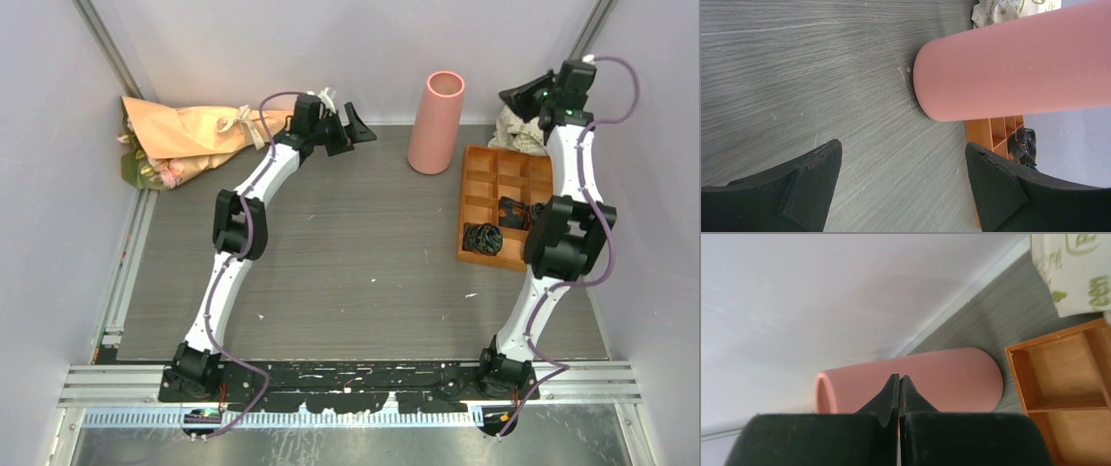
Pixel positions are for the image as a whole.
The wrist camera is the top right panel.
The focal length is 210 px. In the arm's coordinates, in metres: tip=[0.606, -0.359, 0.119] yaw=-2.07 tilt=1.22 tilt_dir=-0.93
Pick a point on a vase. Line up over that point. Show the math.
Vase: pixel (1016, 68)
Going straight down, the gripper lands at: (840, 143)
Offset right in the picture ~ 0.108 m
Offset up in the picture ~ 0.075 m
Picture right, in the arm's axes = (cos(yaw), sin(yaw)) = (cos(-2.07), sin(-2.07)) = (-0.479, -0.878)
Picture up, in the arm's axes = (-sin(yaw), cos(yaw)) = (0.878, -0.479)
Move = offset right * picture right + offset up * picture up = 0.108 * (-0.479, -0.878) + 0.075 * (0.878, -0.479) = (0.014, -0.131) m
Target = tip + move = (0.606, -0.359) + (0.014, -0.131) = (0.620, -0.490) m
Distance to move = sqrt(0.014**2 + (-0.131)**2) = 0.132 m
Lined up to begin with (within 0.02 m)? 0.132 >= 0.02, so no
